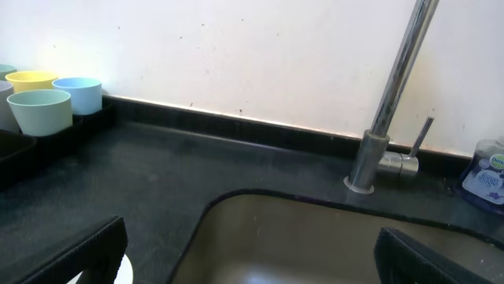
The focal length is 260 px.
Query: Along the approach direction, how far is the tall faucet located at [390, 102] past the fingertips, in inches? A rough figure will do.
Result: 11 in
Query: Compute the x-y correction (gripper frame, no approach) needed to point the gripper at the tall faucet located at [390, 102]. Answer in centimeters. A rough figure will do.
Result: right: 19 cm, down: 4 cm
